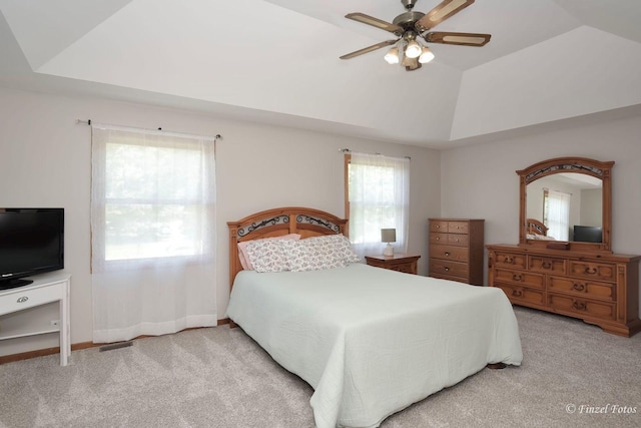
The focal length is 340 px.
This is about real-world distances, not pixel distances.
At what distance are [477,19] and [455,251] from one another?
3.24 m

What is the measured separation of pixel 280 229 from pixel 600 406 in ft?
10.7

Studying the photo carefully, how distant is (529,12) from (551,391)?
300 centimetres

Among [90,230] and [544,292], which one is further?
[544,292]

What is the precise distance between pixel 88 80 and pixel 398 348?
3.18 meters

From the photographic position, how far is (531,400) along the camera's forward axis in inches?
91.4

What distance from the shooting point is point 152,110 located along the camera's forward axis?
3.51 meters

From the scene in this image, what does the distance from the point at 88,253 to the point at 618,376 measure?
471cm

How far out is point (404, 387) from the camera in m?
2.13

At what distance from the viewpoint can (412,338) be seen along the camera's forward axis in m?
2.21

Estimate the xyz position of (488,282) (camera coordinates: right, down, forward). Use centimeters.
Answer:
(241, 98, 487)

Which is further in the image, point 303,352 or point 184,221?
point 184,221

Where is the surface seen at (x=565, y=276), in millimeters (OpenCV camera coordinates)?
(2912, 738, 4027)

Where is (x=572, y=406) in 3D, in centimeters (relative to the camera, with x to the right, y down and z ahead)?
(168, 128, 225)

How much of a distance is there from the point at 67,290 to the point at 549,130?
5.72 m

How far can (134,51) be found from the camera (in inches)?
109

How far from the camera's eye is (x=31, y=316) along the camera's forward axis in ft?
9.94

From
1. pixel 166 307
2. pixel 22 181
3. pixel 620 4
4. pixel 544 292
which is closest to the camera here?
pixel 620 4

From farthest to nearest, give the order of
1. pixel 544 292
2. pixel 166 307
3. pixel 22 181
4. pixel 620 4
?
1. pixel 544 292
2. pixel 166 307
3. pixel 22 181
4. pixel 620 4

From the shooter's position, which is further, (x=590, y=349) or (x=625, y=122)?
(x=625, y=122)

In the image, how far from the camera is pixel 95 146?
3.23 meters

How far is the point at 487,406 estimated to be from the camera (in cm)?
225

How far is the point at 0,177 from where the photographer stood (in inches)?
115
